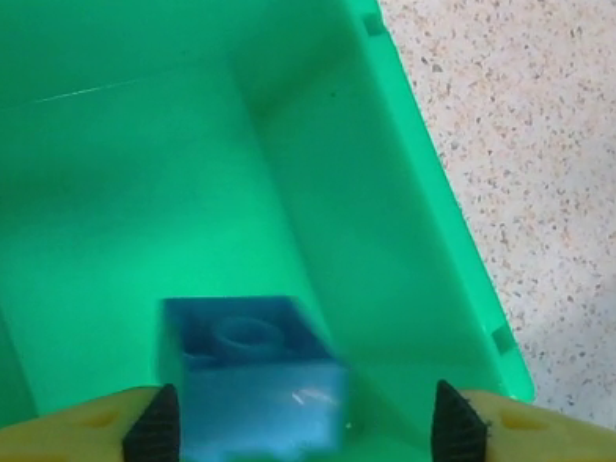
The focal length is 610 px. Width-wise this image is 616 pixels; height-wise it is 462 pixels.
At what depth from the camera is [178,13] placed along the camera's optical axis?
16.5cm

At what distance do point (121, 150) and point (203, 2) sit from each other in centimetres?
6.0

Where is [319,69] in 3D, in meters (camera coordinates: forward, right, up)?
(0.176, 0.003, 0.047)

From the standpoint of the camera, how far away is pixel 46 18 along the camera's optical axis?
0.141 m

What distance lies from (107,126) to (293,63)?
6.5 cm

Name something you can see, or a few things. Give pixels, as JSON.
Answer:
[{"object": "blurred light blue brick", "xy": [255, 385]}]

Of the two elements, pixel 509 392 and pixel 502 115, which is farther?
pixel 502 115

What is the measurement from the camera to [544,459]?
6.9 cm

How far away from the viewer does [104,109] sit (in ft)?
0.653

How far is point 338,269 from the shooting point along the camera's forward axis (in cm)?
20.3

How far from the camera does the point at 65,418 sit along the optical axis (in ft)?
0.256

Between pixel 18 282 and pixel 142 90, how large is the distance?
7.4 centimetres

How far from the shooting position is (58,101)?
19.2cm

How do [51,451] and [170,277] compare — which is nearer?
[51,451]

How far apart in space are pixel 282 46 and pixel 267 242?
6.9 centimetres

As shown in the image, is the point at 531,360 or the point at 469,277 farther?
the point at 531,360

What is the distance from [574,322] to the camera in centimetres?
27.7

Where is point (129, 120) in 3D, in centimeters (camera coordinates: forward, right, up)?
(20.2, -6.0, 3.7)
